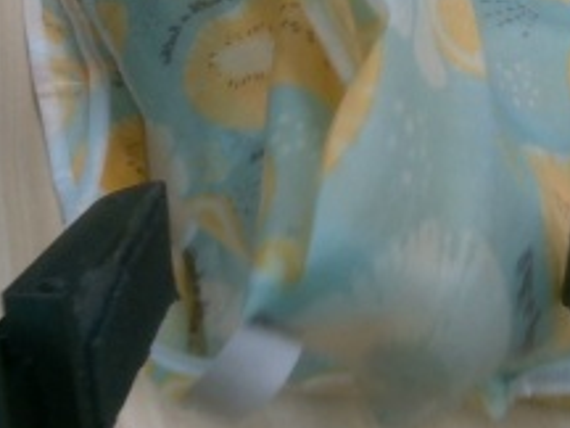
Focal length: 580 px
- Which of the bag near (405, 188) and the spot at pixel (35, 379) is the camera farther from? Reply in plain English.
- The bag near (405, 188) sits farther back.
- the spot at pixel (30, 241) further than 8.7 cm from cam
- yes
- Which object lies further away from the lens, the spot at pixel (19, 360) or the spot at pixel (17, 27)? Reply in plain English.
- My answer is the spot at pixel (17, 27).
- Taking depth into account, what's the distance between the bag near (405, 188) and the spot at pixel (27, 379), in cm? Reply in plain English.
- My estimate is 6.4 cm.
